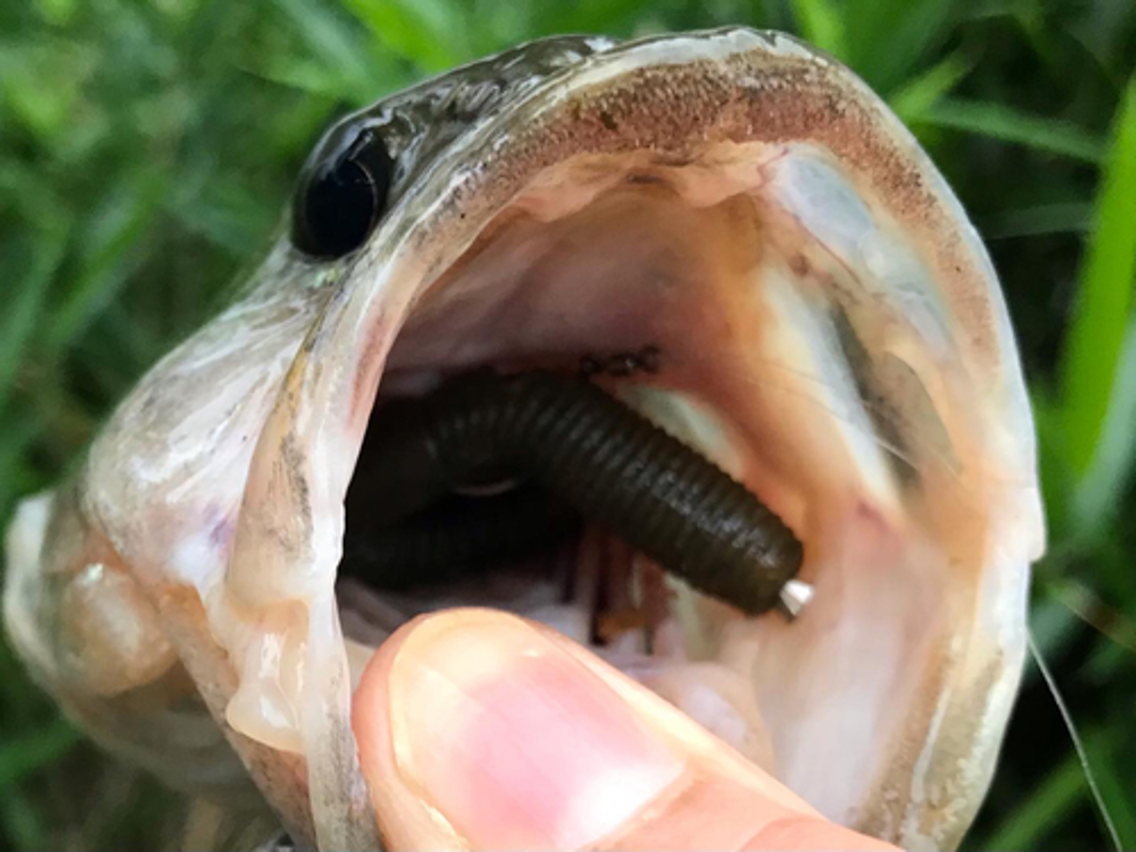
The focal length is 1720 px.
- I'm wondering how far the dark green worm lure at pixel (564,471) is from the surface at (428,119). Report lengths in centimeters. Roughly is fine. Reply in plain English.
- Estimated: 4 centimetres.
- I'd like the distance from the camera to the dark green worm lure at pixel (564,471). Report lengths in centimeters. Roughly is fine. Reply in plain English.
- The dark green worm lure at pixel (564,471) sits about 16 centimetres away.
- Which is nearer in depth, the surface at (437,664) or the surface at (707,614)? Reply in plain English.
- The surface at (437,664) is closer to the camera.
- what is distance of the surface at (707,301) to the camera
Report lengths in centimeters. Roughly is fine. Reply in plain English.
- It's 16 centimetres away.
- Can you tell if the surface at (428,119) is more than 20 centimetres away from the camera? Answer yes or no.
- no
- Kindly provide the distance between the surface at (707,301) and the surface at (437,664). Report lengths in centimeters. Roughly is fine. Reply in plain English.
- That's roughly 4 centimetres.
